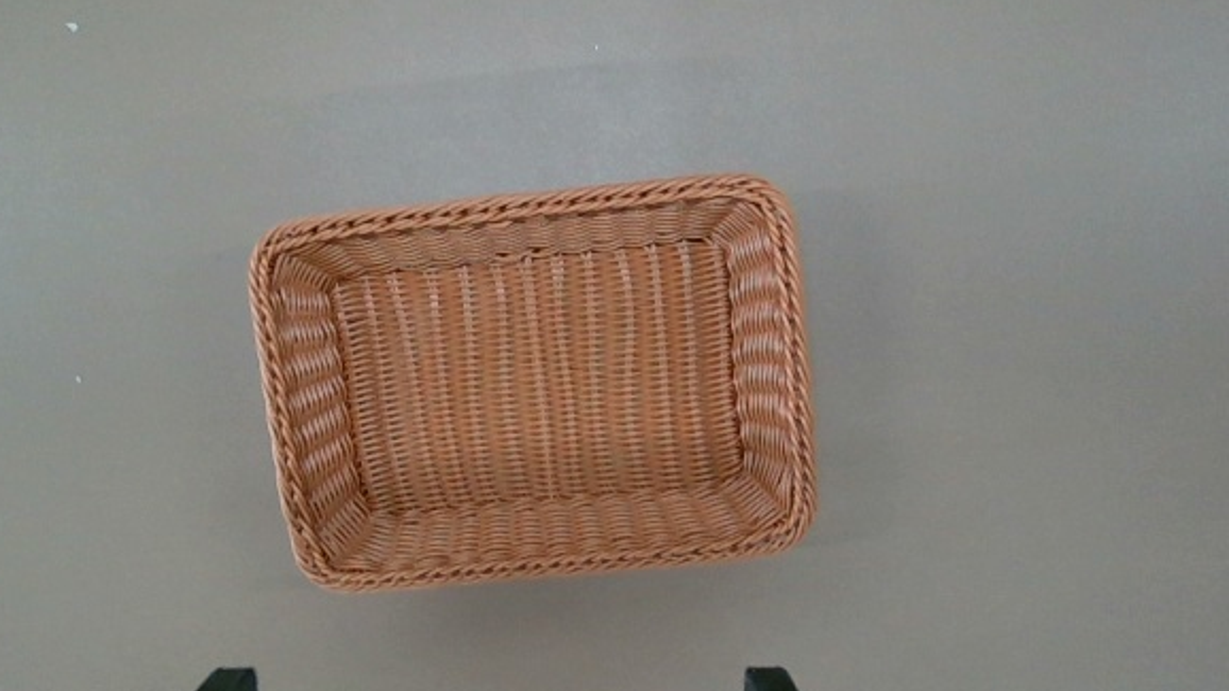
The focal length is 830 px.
need width of the brown basket
A: 13.1 inches
B: 6.2 inches
A: 13.1 inches
How far back from the lens is the brown basket?
A: 11.4 inches
B: 22.8 inches
C: 16.1 inches
B: 22.8 inches
